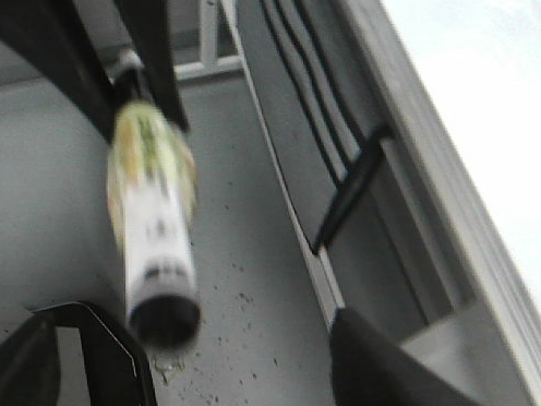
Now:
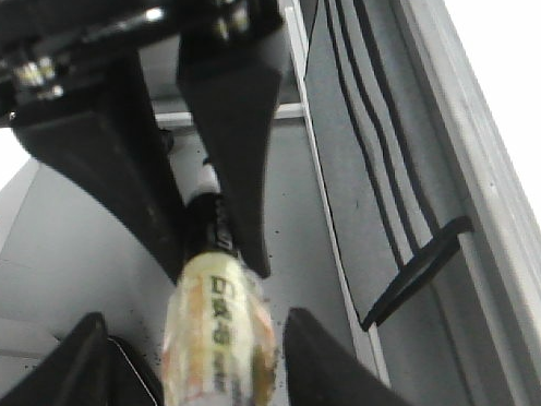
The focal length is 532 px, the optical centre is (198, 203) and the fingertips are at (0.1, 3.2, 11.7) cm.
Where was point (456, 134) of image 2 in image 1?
[362, 40]
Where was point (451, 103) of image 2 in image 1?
[353, 11]
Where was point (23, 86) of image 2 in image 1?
out of view
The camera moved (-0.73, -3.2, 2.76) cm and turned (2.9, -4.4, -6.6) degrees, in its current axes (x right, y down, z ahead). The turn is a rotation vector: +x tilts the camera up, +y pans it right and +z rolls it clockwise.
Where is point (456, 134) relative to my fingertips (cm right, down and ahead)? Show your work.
Match in image 1: (362, 40)
Lens distortion: small
With the camera's turn undone = (362, 40) rotated by (-2.9, 4.4, 6.6) degrees = (422, 87)
Shift in y = 87 - 134 = -47 px
Pixels from centre = 87 - 203 = -116 px
Depth = (focal length * move down - pixels from centre * move ahead) / shift = (532 * (-3.2) - (-116) * 2.76) / (-47) = (-1702.4 - (-320.16)) / (-47) = -1382.24 / (-47) = 29.4 cm
Right of the camera: about 14.1 cm
Down from the camera: about -3.8 cm
From the fingertips = (right, down, depth) - fingertips = (14.1, -3.8, 29.4) - (0.1, 3.2, 11.7) = (14.0, -7.0, 17.7) cm
If I closed now, would that point be between the fingertips? no
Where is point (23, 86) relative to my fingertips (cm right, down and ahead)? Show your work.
Match in image 1: out of view, so can't triangulate
Depth: about 10.3 cm
Right of the camera = (x - centre x) * depth / focal length = (23 - 198) * 10.3 / 532 = -3.4 cm
Down from the camera = (y - centre y) * depth / focal length = (86 - 203) * 10.3 / 532 = -2.3 cm
From the fingertips = (right, down, depth) - fingertips = (-3.4, -2.3, 10.3) - (0.1, 3.2, 11.7) = (-3.5, -5.5, -1.4) cm
If I closed now, would that point be between the fingertips? no
